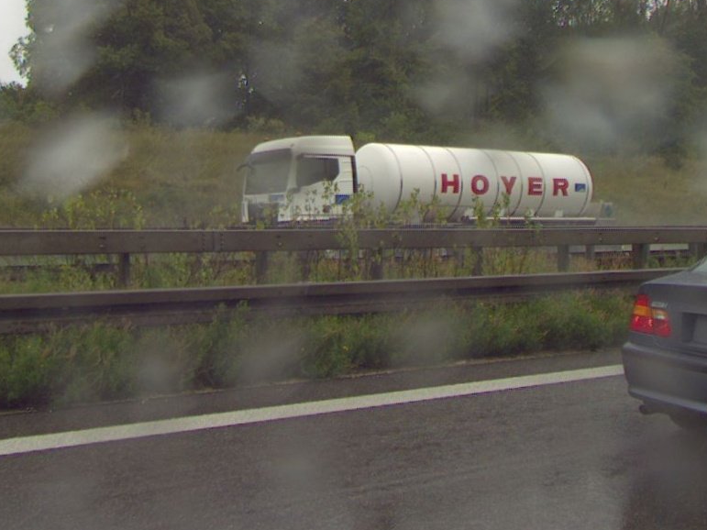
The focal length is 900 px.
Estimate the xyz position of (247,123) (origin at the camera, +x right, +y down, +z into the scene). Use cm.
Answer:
(-559, -713, 4678)

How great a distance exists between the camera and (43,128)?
3725 cm

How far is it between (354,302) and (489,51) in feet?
249

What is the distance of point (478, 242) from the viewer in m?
10.4

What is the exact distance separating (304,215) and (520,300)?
2.52m

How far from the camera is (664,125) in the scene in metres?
83.1

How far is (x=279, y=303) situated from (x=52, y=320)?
201 centimetres

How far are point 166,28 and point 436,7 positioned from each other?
96.0 feet

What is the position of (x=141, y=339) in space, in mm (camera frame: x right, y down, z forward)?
(-1667, 566, 6998)

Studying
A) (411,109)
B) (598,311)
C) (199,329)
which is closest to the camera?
(598,311)

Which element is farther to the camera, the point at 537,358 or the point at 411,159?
the point at 411,159

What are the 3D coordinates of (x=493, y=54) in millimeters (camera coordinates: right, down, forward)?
(11969, -17524, 79250)

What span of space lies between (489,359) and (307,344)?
78.8 inches

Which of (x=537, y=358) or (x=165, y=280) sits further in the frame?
(x=537, y=358)

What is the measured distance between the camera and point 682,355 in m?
5.08

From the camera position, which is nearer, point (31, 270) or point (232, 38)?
point (31, 270)

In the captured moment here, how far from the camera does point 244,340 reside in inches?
290

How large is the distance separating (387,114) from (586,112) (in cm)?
3196

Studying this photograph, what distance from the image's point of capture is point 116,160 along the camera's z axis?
1411 inches

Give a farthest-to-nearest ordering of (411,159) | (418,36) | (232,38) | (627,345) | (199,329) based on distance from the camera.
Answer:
(418,36), (232,38), (411,159), (199,329), (627,345)

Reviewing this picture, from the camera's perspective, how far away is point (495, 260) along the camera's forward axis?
10090 millimetres

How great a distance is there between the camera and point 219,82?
56838 mm

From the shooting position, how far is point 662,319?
517 centimetres
